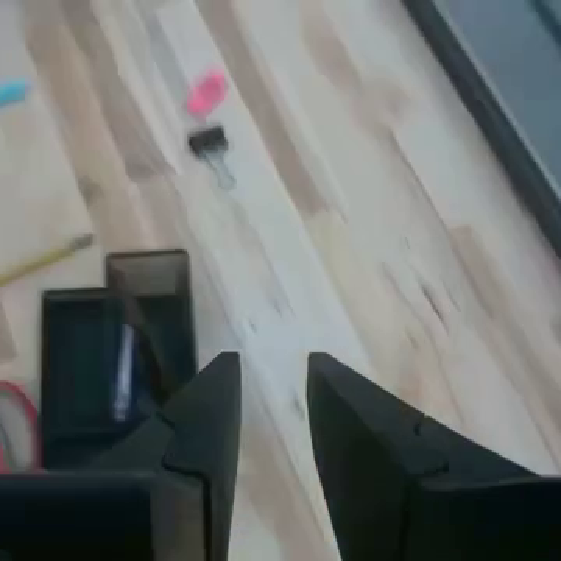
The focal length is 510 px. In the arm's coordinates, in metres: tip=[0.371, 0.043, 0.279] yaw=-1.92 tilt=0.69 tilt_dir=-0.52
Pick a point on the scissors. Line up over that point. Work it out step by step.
Scissors: pixel (0, 395)
Going straight down, the gripper lands at: (187, 426)
Error right in the picture ≈ -0.139 m
Error up in the picture ≈ 0.021 m
Picture right, in the arm's axes = (cos(yaw), sin(yaw)) = (cos(-1.92), sin(-1.92)) = (-0.342, -0.940)
Picture up, in the arm's axes = (-sin(yaw), cos(yaw)) = (0.940, -0.342)
Move = error right × picture right + error up × picture up = -0.139 × (-0.342, -0.940) + 0.021 × (0.940, -0.342) = (0.067, 0.123) m
New position = tip + move = (0.371, 0.043) + (0.067, 0.123) = (0.438, 0.166) m
Length of the move = √(0.067² + 0.123²) = 0.140 m
Lined up already (within 0.02 m)? 0.140 ≥ 0.02, so no
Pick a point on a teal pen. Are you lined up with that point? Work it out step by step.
Teal pen: pixel (3, 94)
Going straight down, the gripper lands at: (187, 426)
Error right in the picture ≈ -0.176 m
Error up in the picture ≈ 0.286 m
Picture right, in the arm's axes = (cos(yaw), sin(yaw)) = (cos(-1.92), sin(-1.92)) = (-0.342, -0.940)
Picture up, in the arm's axes = (-sin(yaw), cos(yaw)) = (0.940, -0.342)
Move = error right × picture right + error up × picture up = -0.176 × (-0.342, -0.940) + 0.286 × (0.940, -0.342) = (0.329, 0.068) m
New position = tip + move = (0.371, 0.043) + (0.329, 0.068) = (0.700, 0.111) m
Length of the move = √(0.329² + 0.068²) = 0.336 m
Lined up (within 0.02 m)? 0.336 ≥ 0.02, so no
